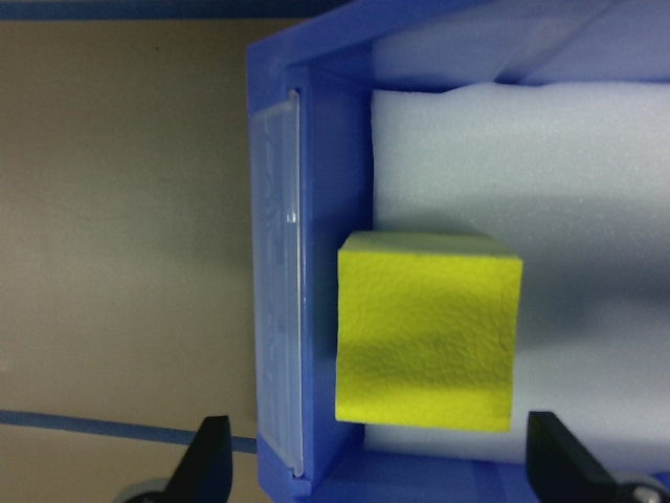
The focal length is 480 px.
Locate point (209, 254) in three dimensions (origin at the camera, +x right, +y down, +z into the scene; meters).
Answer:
(-0.070, 0.001, 0.264)

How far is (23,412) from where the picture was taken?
0.988 feet

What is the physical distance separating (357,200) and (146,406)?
18.2cm

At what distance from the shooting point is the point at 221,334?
0.271 meters

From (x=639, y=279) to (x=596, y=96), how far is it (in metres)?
0.081

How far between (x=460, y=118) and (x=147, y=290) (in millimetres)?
190

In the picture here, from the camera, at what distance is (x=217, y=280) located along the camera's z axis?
0.266 m

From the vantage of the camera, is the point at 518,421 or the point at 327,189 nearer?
the point at 327,189

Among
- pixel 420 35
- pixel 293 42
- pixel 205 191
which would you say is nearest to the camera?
pixel 420 35

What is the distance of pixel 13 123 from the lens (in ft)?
0.884

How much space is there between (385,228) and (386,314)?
0.069m

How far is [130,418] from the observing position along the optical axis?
0.951 feet

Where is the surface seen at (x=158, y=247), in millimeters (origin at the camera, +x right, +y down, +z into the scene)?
(-100, -2, 268)

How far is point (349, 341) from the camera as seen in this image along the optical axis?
16.9cm

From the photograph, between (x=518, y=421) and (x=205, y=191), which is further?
(x=205, y=191)

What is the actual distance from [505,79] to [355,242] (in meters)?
0.092

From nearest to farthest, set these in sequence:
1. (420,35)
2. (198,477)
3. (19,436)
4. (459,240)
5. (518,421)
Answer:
1. (198,477)
2. (420,35)
3. (459,240)
4. (518,421)
5. (19,436)

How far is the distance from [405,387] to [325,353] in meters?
0.045

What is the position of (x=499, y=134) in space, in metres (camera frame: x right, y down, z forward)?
(0.070, -0.051, 0.211)

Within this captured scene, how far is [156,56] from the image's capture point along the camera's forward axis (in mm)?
250

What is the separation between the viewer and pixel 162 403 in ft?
0.933

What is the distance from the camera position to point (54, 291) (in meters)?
0.283

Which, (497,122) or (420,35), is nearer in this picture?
(420,35)
